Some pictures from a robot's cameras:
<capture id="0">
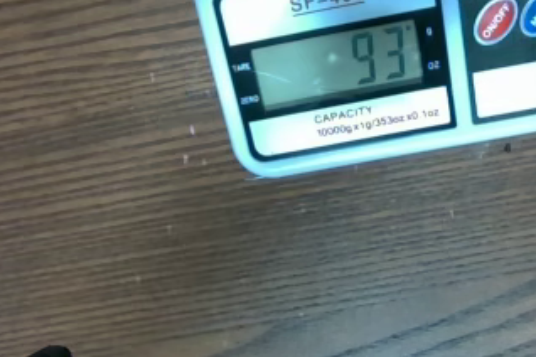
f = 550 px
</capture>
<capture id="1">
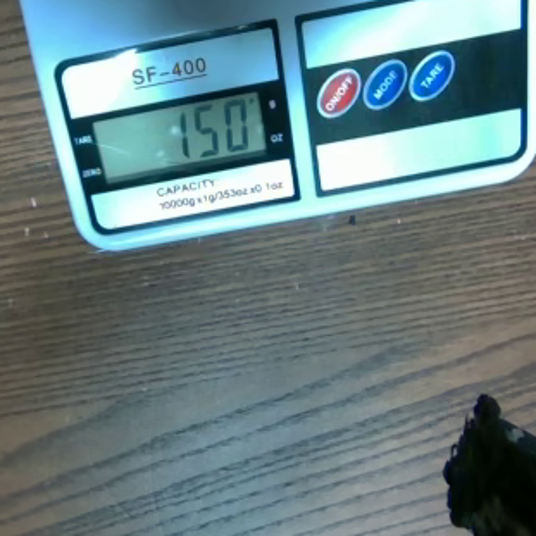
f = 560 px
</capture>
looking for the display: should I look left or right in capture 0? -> right
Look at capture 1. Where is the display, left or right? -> left
